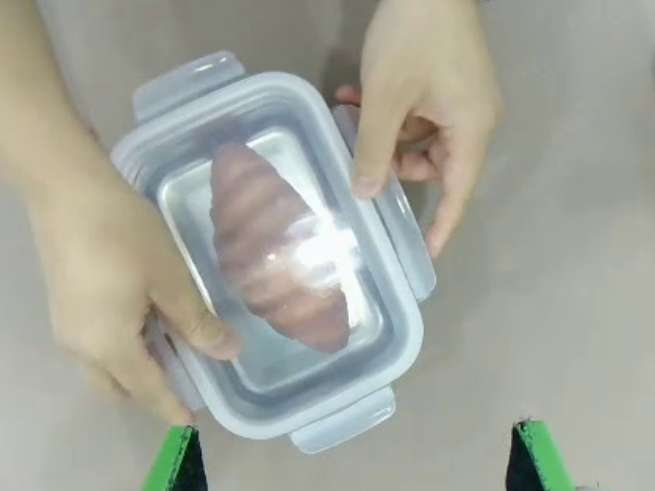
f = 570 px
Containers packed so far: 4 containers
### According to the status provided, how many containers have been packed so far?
4 containers

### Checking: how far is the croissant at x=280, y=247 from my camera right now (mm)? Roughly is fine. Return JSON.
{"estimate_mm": 329}

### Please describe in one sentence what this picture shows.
Two hands hold a lidded, clear-topped container with a brown, ridged item resembling a croissant inside, above a plain greyish surface, with green-and-black gripper tips at the bottom edge.

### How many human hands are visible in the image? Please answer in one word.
Two

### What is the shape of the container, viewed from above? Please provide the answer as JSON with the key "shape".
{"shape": "rounded rectangle"}

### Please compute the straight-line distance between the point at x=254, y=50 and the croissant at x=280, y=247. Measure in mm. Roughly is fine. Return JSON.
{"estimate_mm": 141}

